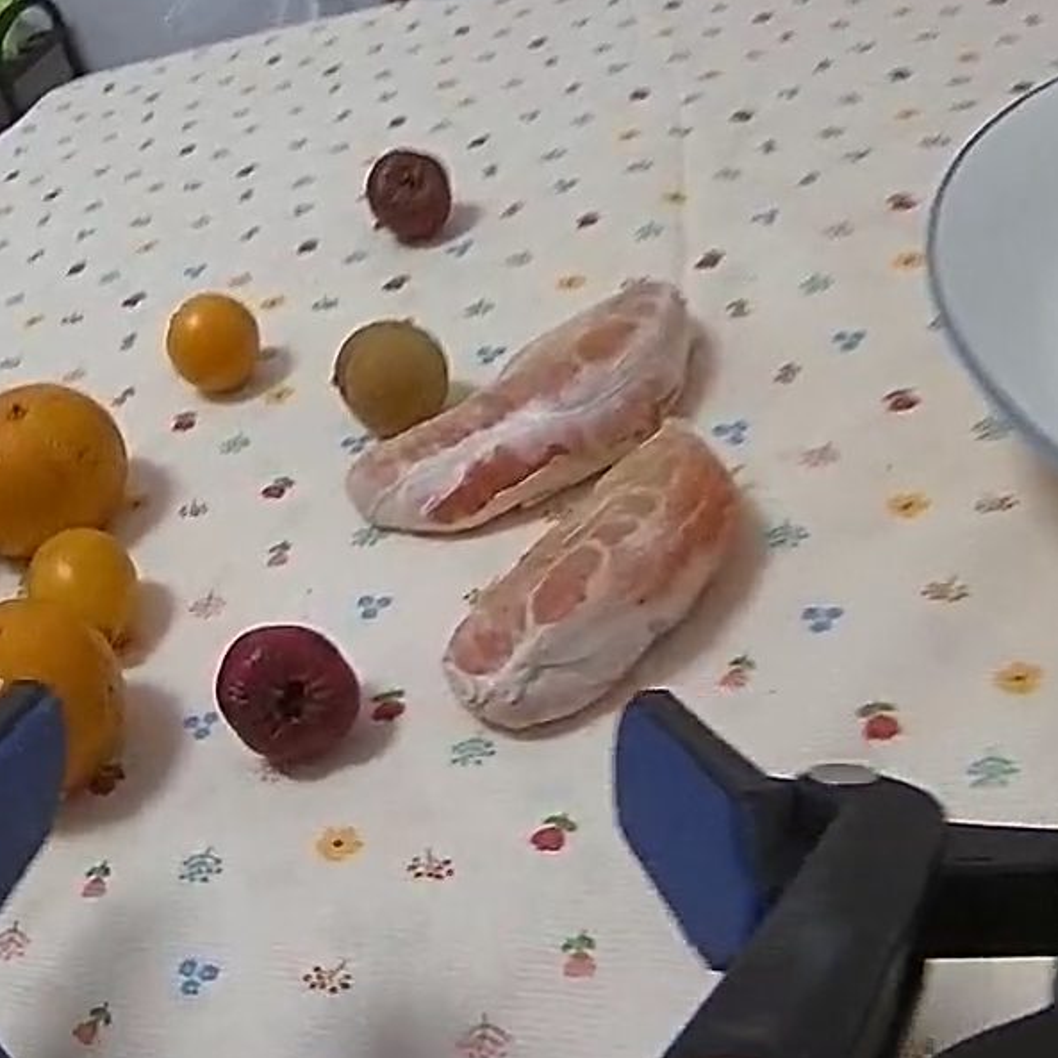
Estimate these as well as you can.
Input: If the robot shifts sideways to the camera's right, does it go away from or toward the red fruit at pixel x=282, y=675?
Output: away from
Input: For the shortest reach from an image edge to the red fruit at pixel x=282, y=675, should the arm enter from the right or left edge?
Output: left
